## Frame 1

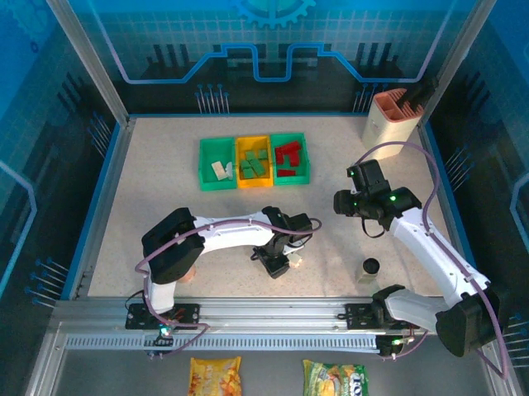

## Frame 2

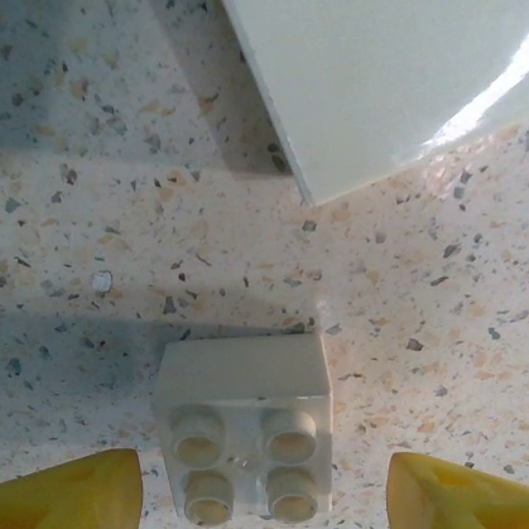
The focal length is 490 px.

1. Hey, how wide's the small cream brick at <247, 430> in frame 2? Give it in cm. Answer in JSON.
{"value_cm": 3.1}
